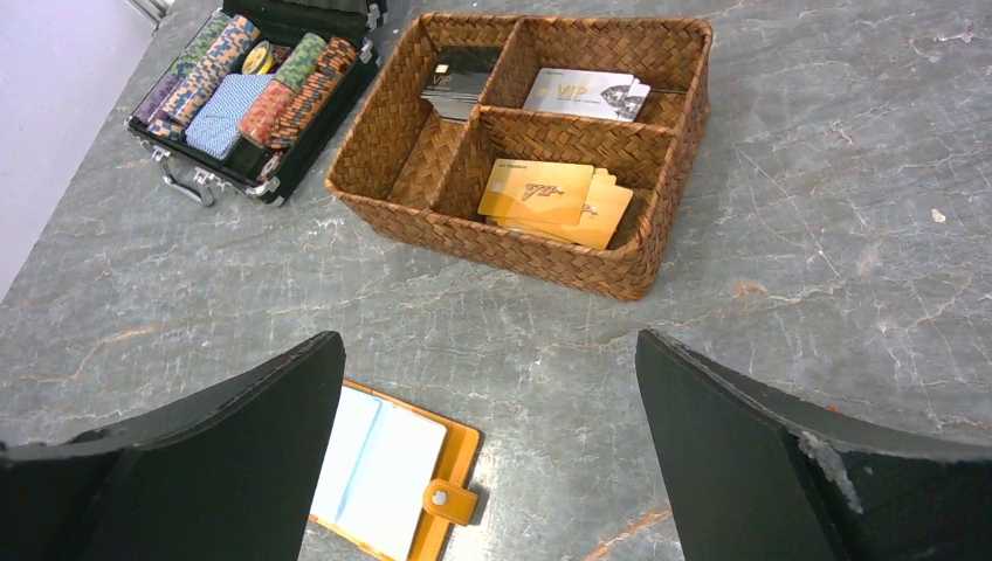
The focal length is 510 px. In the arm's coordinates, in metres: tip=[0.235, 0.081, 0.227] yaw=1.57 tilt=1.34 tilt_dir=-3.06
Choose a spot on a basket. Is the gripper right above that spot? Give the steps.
Basket: at (407, 174)
Going straight down, the gripper lands at: (600, 439)
Error right in the picture ~ -0.159 m
Error up in the picture ~ 0.249 m
Picture right, in the arm's axes = (cos(yaw), sin(yaw)) = (cos(1.57), sin(1.57)) = (0.001, 1.000)
Picture up, in the arm's axes = (-sin(yaw), cos(yaw)) = (-1.000, 0.001)
Move = error right * picture right + error up * picture up = -0.159 * (0.001, 1.000) + 0.249 * (-1.000, 0.001) = (-0.249, -0.159) m
Goal = tip + move = (0.235, 0.081) + (-0.249, -0.159) = (-0.014, -0.078) m
Distance to move = sqrt((-0.249)**2 + (-0.159)**2) = 0.295 m
Lined up (within 0.02 m)? 0.295 >= 0.02, so no
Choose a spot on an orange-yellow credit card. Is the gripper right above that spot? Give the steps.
Orange-yellow credit card: at (535, 189)
Going straight down, the gripper lands at: (600, 439)
Error right in the picture ~ -0.031 m
Error up in the picture ~ 0.189 m
Picture right, in the arm's axes = (cos(yaw), sin(yaw)) = (cos(1.57), sin(1.57)) = (0.001, 1.000)
Picture up, in the arm's axes = (-sin(yaw), cos(yaw)) = (-1.000, 0.001)
Move = error right * picture right + error up * picture up = -0.031 * (0.001, 1.000) + 0.189 * (-1.000, 0.001) = (-0.189, -0.031) m
Goal = tip + move = (0.235, 0.081) + (-0.189, -0.031) = (0.046, 0.050) m
Distance to move = sqrt((-0.189)**2 + (-0.031)**2) = 0.192 m
Lined up (within 0.02 m)? 0.192 >= 0.02, so no
